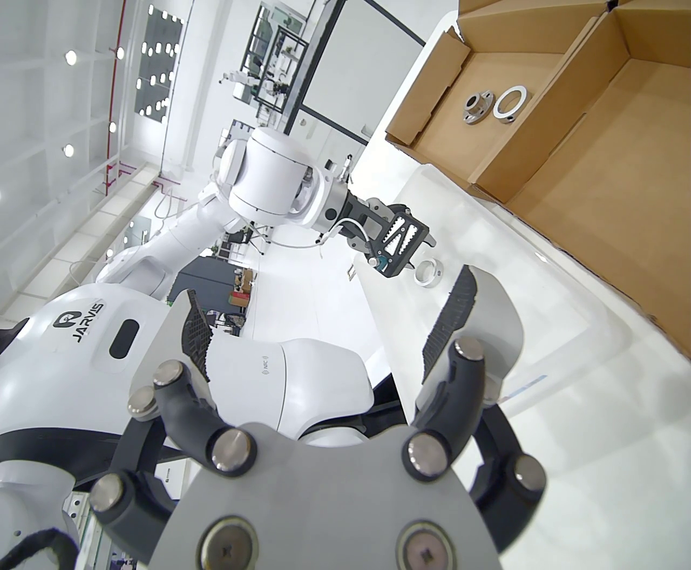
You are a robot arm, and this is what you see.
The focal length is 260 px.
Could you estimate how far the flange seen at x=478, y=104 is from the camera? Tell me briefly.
The depth is 40 centimeters.
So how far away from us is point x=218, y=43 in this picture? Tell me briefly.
485 centimeters from the camera.
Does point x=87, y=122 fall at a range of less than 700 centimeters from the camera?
Yes.
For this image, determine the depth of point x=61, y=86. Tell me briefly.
362 centimeters, roughly.
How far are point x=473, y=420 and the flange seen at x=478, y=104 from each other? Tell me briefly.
Estimated: 51 centimeters.
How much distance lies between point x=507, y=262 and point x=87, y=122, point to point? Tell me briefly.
676 centimeters or so.
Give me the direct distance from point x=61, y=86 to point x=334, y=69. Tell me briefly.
Just about 546 centimeters.
